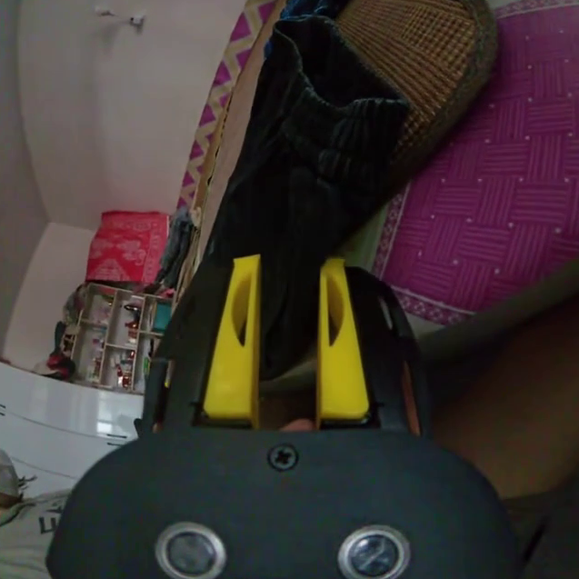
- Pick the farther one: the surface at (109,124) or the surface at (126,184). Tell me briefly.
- Farther: the surface at (126,184)
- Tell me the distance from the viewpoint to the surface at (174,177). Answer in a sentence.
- It's 236 cm away.
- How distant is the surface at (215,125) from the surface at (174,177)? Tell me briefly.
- Somewhere around 78 cm.
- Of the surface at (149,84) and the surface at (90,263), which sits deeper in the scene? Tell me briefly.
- Farther: the surface at (90,263)
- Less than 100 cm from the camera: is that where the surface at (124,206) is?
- No.
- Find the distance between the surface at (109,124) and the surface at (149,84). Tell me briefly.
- About 59 cm.
